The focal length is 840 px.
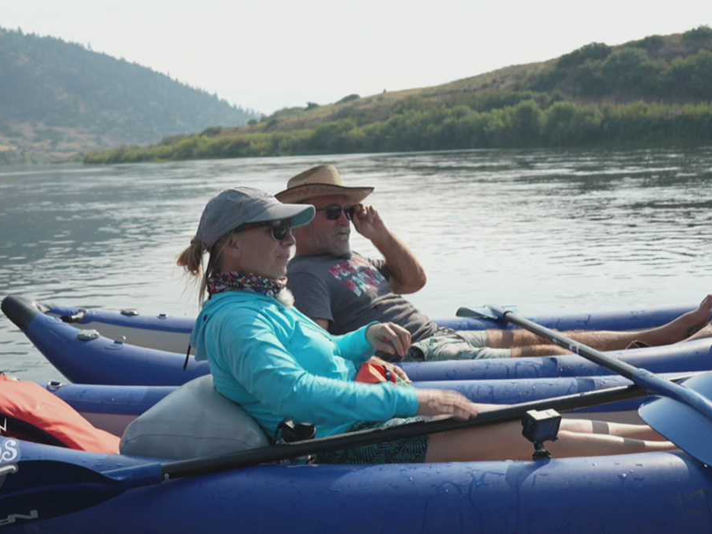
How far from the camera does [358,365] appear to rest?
2.96 metres

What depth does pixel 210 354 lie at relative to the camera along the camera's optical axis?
2703 millimetres

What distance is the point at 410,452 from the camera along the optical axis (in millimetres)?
2830

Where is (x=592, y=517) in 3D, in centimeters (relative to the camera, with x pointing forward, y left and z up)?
(261, -73, -77)

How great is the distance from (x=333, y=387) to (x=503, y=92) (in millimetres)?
57658

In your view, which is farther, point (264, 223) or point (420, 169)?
point (420, 169)

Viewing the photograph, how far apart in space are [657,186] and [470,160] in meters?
16.6

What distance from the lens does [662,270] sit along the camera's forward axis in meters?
9.76

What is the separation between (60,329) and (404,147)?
4943 cm

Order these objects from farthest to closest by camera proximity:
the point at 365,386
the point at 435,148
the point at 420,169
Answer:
the point at 435,148
the point at 420,169
the point at 365,386

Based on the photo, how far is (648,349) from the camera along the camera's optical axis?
4.26 meters

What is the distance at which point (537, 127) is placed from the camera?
4321 cm

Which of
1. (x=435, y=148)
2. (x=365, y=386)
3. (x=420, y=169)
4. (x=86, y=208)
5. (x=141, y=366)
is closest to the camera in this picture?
(x=365, y=386)

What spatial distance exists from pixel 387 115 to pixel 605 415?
6634cm

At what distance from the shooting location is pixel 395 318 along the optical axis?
434 centimetres

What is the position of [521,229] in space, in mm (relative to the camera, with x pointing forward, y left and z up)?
(13654, -2670, 600)

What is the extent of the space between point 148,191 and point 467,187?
445 inches

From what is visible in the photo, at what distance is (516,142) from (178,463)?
43.9m

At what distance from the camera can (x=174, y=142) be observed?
261 ft

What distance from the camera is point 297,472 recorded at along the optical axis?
2.74m

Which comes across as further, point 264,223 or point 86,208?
point 86,208

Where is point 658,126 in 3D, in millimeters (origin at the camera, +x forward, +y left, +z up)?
(35274, -12559, 5814)

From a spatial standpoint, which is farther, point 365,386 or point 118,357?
point 118,357
